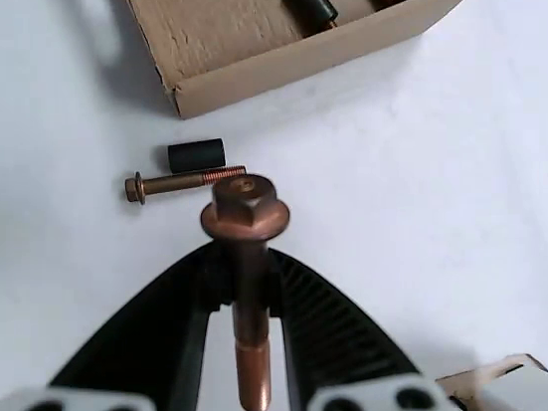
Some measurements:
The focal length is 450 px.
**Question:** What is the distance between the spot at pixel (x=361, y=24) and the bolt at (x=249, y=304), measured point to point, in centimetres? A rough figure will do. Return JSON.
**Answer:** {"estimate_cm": 18}

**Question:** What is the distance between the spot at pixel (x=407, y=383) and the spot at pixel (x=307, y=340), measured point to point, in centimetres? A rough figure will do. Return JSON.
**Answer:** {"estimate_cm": 2}

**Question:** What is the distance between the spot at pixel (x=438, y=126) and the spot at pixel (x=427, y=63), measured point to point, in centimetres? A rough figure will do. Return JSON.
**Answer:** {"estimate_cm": 5}

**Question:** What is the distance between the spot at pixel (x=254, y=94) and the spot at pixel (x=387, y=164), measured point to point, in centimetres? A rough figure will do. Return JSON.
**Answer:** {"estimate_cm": 10}

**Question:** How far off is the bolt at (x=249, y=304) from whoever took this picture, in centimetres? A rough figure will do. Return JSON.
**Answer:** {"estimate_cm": 13}

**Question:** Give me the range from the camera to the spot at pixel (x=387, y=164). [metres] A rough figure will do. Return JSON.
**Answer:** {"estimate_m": 0.30}

